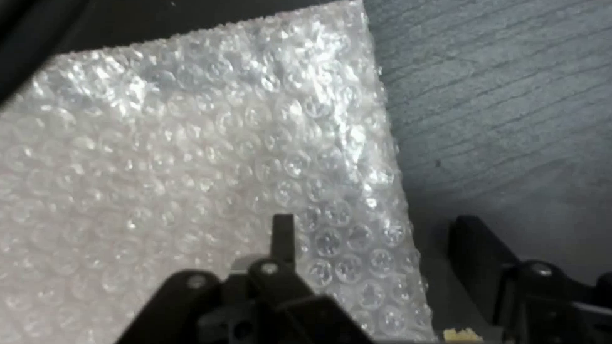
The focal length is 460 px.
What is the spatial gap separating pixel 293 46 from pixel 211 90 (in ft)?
0.127

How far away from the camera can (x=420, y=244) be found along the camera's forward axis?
18.2 centimetres

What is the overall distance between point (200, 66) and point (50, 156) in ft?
0.260

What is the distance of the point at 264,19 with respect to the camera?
19.5cm

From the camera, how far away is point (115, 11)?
8.10 inches

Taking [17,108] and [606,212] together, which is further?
[17,108]

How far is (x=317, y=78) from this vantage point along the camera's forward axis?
18.7 cm

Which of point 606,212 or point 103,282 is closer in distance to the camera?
point 606,212

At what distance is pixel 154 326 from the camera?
96 millimetres

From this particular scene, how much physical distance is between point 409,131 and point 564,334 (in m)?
0.105

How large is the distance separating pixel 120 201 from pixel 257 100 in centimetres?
7.4

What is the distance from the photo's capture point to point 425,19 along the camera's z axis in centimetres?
18.7

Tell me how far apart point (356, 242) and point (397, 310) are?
30mm

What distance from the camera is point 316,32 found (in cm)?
18.9

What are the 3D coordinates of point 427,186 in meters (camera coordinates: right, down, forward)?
(0.047, 0.006, 0.182)

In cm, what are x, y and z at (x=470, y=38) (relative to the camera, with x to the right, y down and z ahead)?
(6.4, -5.2, 18.4)

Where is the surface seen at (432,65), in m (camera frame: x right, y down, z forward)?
(0.050, -0.042, 0.185)

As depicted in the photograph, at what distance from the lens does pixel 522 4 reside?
182 mm

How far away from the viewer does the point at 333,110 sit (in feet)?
0.609

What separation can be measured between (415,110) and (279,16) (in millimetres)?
68
